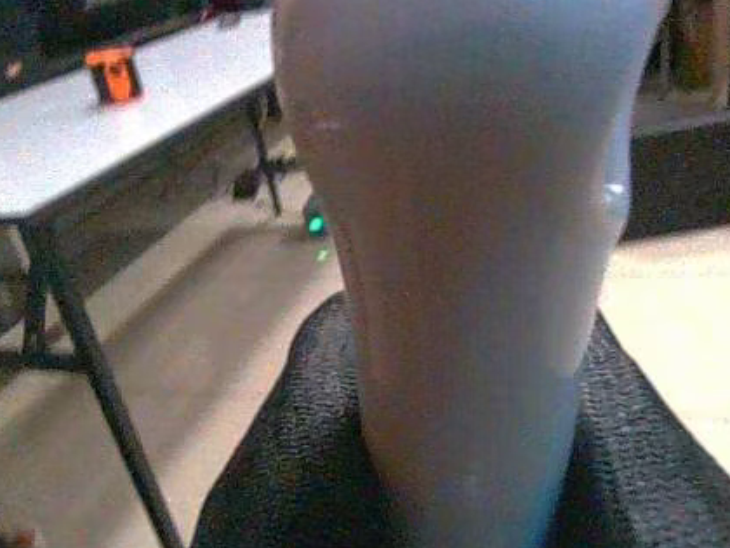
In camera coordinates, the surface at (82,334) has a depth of 834 millimetres.
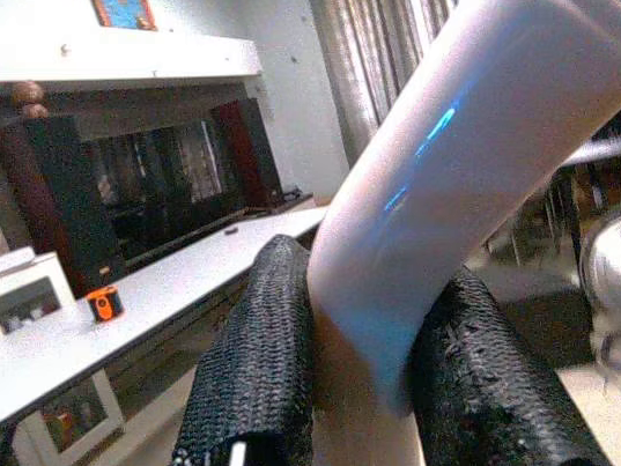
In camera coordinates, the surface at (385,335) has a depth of 71 millimetres.
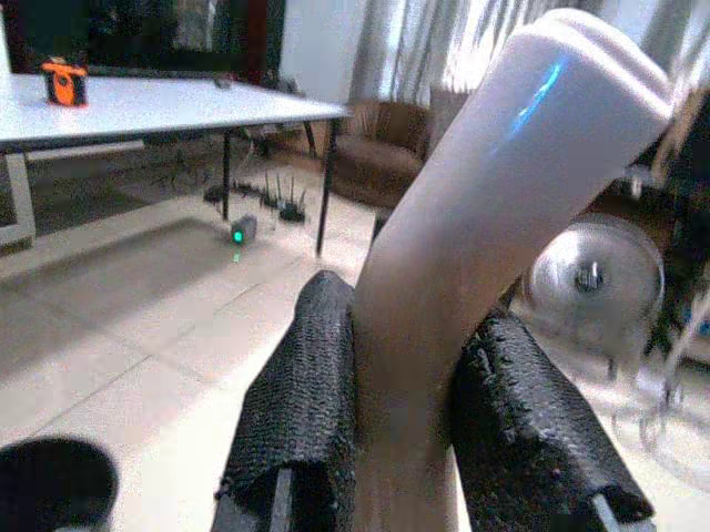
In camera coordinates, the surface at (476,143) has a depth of 67 millimetres.
